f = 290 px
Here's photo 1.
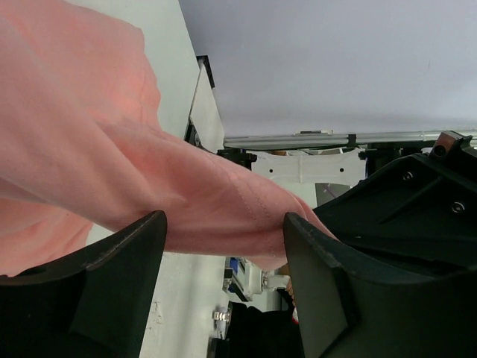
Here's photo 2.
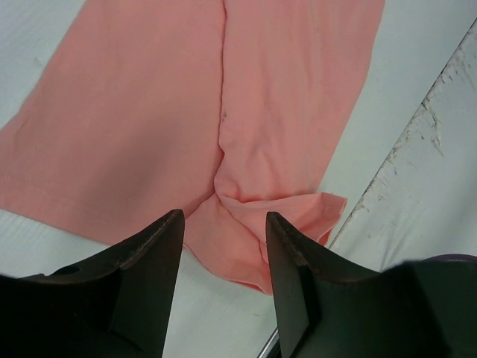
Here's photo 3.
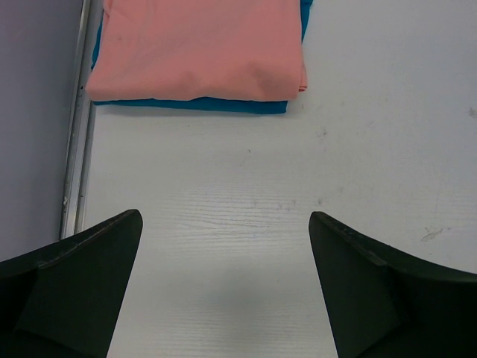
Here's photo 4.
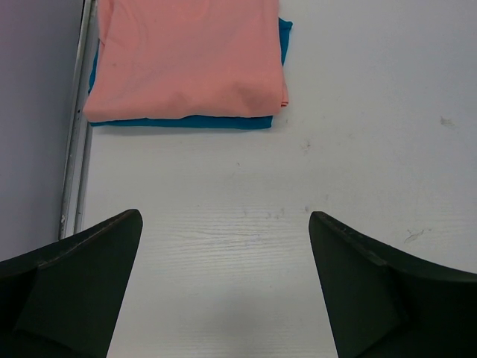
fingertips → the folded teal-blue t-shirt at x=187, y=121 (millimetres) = 249
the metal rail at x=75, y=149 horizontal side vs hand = left
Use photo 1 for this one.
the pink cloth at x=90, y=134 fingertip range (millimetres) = 75
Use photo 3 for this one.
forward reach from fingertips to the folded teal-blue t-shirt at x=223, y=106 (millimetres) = 213
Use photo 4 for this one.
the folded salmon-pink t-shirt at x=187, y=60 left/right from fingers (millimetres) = left by 53
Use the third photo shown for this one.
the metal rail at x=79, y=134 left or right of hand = left
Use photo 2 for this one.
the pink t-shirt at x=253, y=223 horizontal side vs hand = right
